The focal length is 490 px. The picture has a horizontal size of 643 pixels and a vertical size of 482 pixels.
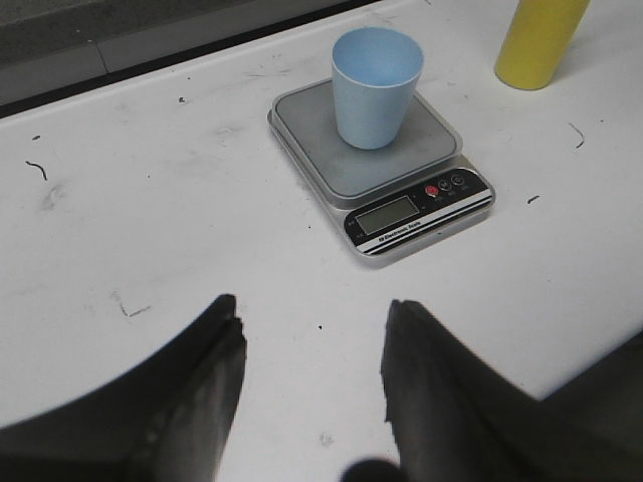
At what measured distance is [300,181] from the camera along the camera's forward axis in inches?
18.70

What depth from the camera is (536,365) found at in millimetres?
373

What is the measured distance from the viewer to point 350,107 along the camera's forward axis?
15.93 inches

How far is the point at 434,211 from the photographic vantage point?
430mm

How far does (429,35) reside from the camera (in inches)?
24.42

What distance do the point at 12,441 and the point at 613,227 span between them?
49.3 cm

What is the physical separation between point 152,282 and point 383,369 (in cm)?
32.3

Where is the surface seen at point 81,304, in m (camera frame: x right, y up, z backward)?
(-0.191, -0.068, -0.394)

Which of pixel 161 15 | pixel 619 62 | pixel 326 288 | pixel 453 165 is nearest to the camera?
pixel 326 288

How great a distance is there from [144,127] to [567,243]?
0.424 meters

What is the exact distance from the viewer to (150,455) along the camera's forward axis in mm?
64

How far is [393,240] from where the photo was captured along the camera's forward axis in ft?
1.354

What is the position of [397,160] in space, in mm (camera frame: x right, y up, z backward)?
(68, 53, -443)

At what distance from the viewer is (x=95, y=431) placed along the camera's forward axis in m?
0.064

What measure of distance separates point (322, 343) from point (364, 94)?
0.195 meters

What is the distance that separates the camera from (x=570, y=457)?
63 millimetres

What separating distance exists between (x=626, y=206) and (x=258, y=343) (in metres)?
0.361

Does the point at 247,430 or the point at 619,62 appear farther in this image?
the point at 619,62

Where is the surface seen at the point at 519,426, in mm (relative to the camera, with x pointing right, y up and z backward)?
(28, -29, -70)

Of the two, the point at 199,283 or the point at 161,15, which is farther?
the point at 161,15

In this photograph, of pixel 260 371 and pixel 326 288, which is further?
pixel 326 288

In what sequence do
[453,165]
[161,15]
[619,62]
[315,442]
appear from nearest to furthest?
[315,442], [453,165], [161,15], [619,62]

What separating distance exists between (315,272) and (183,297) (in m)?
0.110
